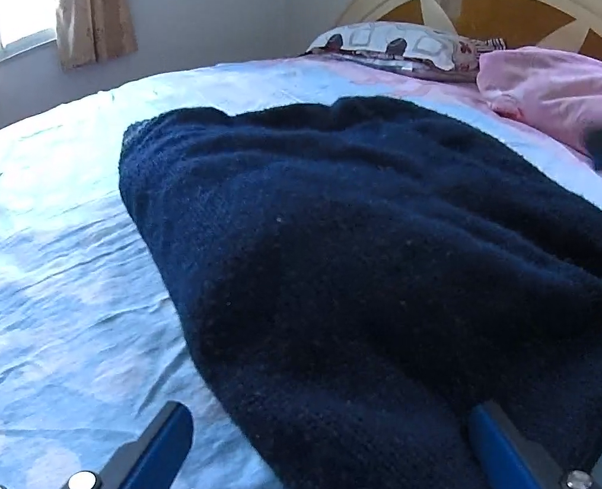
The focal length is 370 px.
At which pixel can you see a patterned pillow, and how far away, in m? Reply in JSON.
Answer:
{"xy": [392, 43], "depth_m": 0.955}

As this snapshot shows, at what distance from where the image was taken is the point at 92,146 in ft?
1.444

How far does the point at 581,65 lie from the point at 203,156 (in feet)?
2.416

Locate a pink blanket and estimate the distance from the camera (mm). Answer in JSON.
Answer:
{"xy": [576, 91], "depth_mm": 473}

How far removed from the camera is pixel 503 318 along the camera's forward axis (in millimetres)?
117

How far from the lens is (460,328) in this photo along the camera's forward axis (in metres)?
0.115

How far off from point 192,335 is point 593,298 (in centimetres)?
16.7

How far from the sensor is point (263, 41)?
1.993 meters

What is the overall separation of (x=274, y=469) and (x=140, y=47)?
6.901 feet

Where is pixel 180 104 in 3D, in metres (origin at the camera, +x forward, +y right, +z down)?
(0.583, -0.212, -0.251)

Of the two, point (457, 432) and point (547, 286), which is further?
point (547, 286)

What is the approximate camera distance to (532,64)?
53.2cm

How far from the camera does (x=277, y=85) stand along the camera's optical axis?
0.680 metres

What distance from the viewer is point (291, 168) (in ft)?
0.542

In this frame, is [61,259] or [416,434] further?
[61,259]

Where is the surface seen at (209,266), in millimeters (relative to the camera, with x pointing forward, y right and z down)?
(128, -33, 7)

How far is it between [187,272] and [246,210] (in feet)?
0.109

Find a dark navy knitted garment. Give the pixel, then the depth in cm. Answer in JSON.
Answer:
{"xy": [386, 280], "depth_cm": 12.1}

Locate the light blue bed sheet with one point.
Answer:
(12, 269)

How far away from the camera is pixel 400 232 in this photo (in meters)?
0.133

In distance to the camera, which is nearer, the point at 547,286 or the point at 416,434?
the point at 416,434
